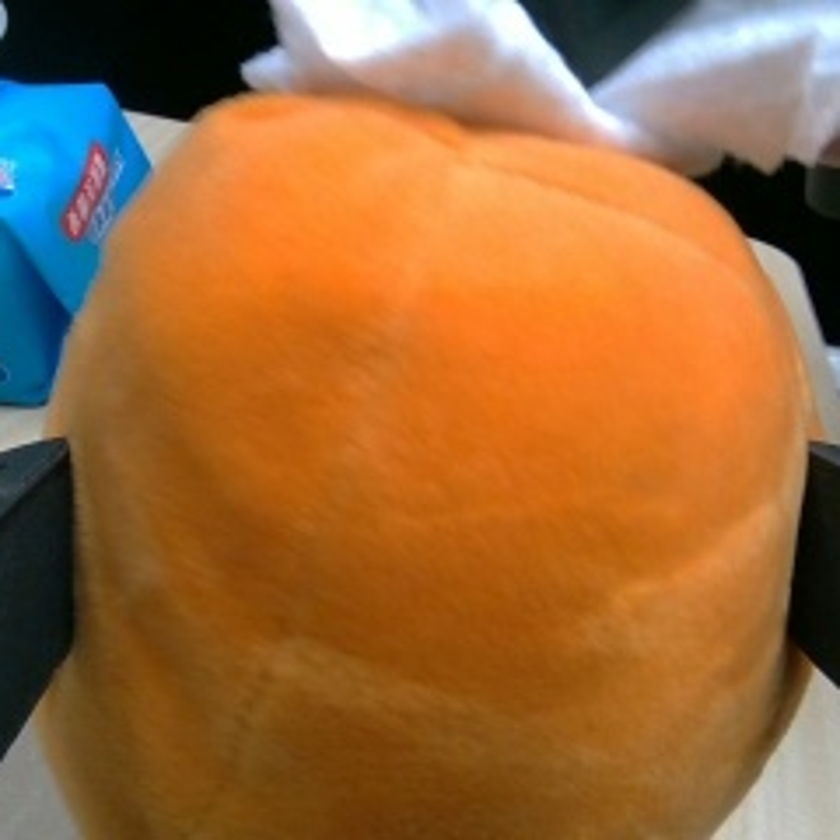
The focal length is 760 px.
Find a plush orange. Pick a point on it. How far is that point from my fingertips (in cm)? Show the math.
Where the fingertips would meet: pixel (425, 470), depth ≈ 11.4 cm
Plush orange: pixel (428, 404), depth ≈ 6.4 cm
Ahead = object depth − fingertip depth = 6.4 − 11.4 = -5.0 cm
Right of the fingertips ≈ -0.4 cm
Down from the fingertips ≈ -0.9 cm
Distance = √(ahead² + right² + down²) = √((-5.0)² + (-0.4)² + (-0.9)²) = 5.1 cm
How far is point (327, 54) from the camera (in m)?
0.072
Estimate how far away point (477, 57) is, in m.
0.079
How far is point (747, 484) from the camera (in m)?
0.072
